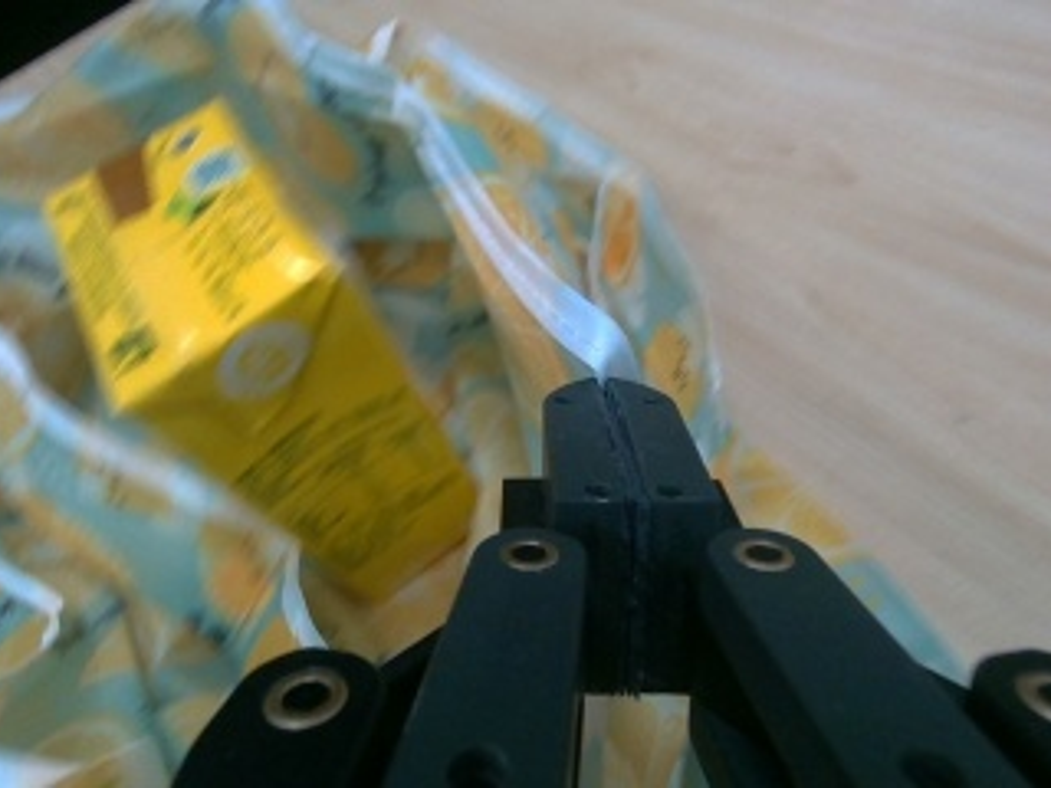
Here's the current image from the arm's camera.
What's the span of the yellow box along its longest direction? Use cm. Number only. -> 11.6
What's the actual width across the yellow box? Use cm. Number only. -> 3.8
